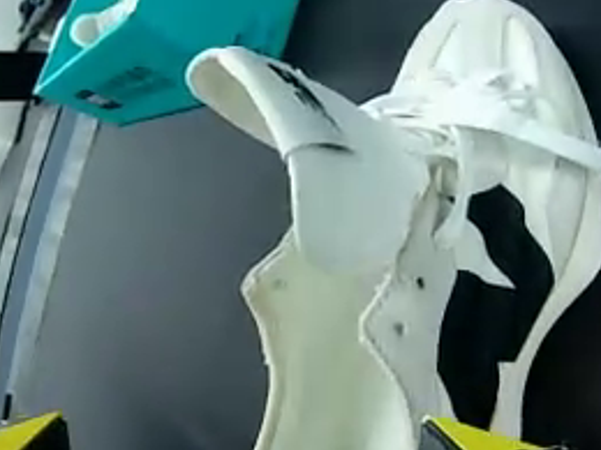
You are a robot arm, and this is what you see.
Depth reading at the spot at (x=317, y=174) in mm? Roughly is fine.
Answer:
Close to 111 mm.
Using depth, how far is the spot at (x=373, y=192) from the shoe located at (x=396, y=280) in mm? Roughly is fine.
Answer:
I'd say 31 mm.
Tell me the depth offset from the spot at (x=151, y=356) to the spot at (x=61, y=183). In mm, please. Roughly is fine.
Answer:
Around 412 mm, I think.
